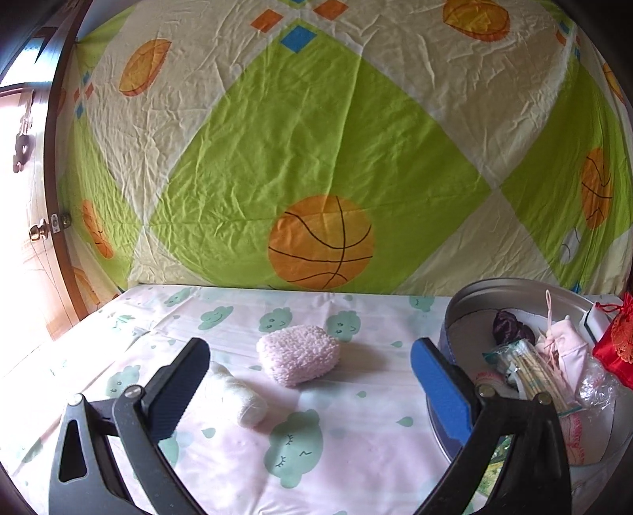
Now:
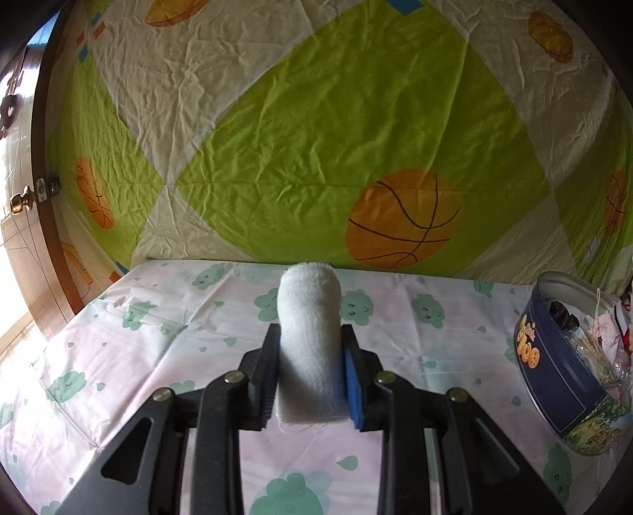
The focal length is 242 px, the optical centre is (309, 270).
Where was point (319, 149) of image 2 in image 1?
[236, 192]
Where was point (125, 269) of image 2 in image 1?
[123, 292]
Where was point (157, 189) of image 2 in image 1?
[138, 228]
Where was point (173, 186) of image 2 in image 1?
[147, 226]
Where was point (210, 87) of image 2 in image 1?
[163, 149]
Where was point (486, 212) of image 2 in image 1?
[406, 224]
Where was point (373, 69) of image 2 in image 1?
[270, 114]
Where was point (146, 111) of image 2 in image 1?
[125, 167]
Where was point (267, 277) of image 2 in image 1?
[218, 298]
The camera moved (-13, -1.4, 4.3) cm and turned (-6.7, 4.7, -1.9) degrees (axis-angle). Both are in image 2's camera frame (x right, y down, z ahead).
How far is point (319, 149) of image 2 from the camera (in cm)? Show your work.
Same point in image 1: (236, 192)
Lens distortion: too large to triangulate
Depth by eye: about 24.2 cm
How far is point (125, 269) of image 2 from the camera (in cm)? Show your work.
Same point in image 1: (123, 292)
Lens distortion: too large to triangulate
Depth by eye: about 43.5 cm
